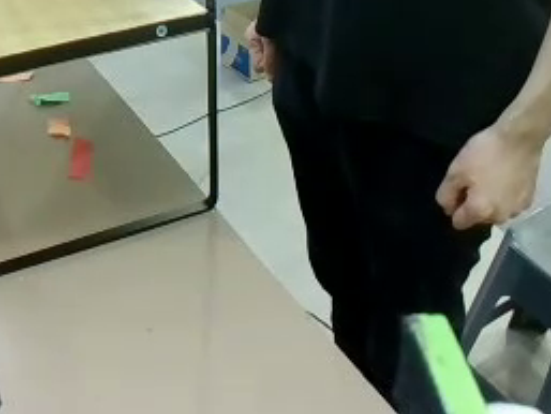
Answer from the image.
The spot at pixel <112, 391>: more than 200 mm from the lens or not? yep
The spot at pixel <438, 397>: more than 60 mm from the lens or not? yep
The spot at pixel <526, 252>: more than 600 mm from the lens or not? yep
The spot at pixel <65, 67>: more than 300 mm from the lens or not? yep
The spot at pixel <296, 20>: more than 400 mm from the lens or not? yep
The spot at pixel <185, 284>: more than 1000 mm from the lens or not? nope
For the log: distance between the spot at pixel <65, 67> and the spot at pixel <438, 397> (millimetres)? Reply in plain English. 713 mm or so.
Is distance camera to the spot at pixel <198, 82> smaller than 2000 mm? nope
